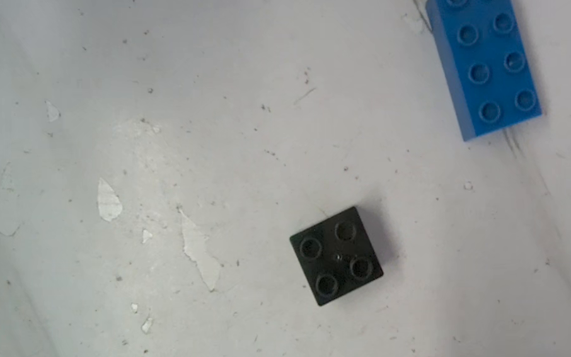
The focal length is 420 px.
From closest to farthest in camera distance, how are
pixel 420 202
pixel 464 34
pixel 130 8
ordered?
pixel 464 34 < pixel 420 202 < pixel 130 8

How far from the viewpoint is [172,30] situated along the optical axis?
0.215m

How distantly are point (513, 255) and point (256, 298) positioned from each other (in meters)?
0.126

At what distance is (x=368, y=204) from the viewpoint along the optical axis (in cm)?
19.9

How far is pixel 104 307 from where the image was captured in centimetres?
21.8

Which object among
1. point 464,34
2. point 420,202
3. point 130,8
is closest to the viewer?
point 464,34

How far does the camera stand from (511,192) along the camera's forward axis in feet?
0.618

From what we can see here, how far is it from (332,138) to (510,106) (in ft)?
0.268

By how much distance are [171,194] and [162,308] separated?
0.051 metres

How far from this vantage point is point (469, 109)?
174 millimetres

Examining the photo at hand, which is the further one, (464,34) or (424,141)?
(424,141)

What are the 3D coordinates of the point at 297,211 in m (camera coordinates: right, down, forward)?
(0.007, 0.015, 0.204)

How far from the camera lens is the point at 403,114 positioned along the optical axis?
7.79 inches

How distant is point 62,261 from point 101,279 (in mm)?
20

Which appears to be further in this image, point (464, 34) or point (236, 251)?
point (236, 251)

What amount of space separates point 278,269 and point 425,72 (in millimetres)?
112

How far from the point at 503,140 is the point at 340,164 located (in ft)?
0.262

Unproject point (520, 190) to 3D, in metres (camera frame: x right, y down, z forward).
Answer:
(0.114, 0.005, 0.188)

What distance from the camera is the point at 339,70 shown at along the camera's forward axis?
0.203m

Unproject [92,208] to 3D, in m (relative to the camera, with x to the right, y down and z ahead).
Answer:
(-0.086, 0.014, 0.219)

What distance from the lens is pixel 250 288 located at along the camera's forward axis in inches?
8.15

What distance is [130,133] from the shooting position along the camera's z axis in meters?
0.217

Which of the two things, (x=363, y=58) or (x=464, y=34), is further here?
(x=363, y=58)
